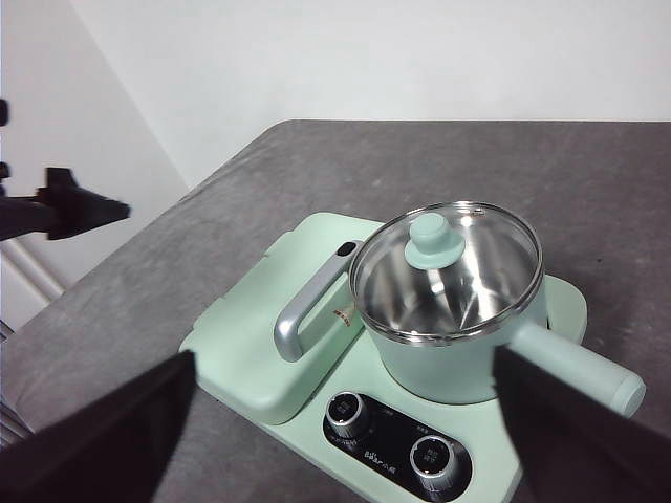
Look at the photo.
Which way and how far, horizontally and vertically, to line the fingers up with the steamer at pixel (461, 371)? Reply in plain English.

Aiming the tool tip at the steamer at pixel (461, 371) without moving forward requires 3.5 inches to the right and 5.6 inches down.

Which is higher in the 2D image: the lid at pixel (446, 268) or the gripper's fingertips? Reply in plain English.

The lid at pixel (446, 268) is higher in the 2D image.

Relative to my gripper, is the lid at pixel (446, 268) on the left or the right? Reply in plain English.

Relative to my fingers, the lid at pixel (446, 268) is on my right.

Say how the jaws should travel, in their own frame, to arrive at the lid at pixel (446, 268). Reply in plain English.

In the end effector's own frame, reaching the lid at pixel (446, 268) takes a move of 3.1 inches to the right, 2.9 inches down and 9.1 inches forward.

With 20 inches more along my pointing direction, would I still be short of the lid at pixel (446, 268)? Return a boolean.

False

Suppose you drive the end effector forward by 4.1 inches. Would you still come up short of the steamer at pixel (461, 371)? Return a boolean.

True

